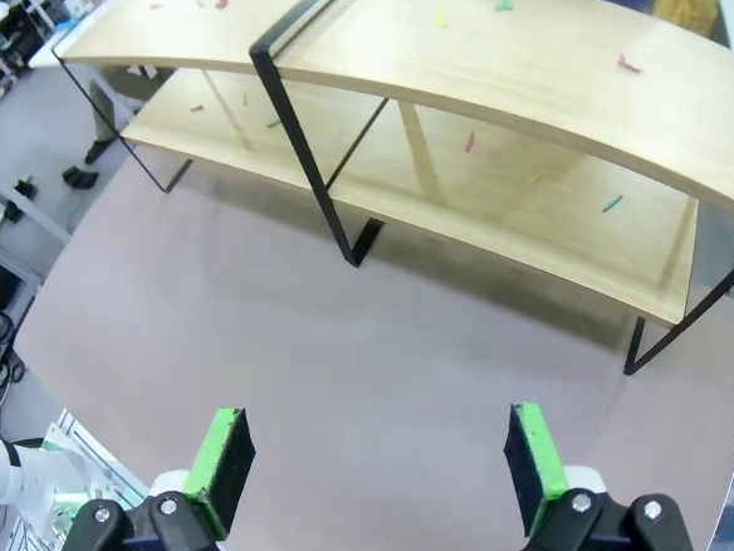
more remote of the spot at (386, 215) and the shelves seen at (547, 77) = The spot at (386, 215)
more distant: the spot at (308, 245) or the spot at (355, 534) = The spot at (308, 245)
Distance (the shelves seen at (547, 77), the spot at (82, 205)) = 2.462 metres
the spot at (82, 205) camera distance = 2.089 metres
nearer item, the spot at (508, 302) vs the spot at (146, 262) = The spot at (508, 302)
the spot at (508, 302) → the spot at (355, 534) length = 0.349 metres
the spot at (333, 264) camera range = 0.646 metres
